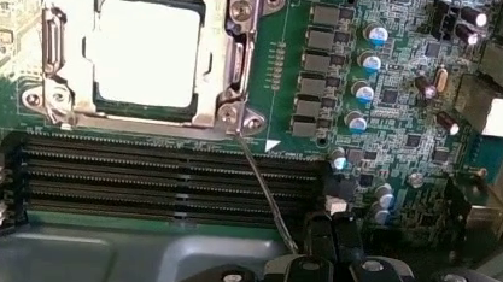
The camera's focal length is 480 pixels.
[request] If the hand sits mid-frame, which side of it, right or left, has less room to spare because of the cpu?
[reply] left
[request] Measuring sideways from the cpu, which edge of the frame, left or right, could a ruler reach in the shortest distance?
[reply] left
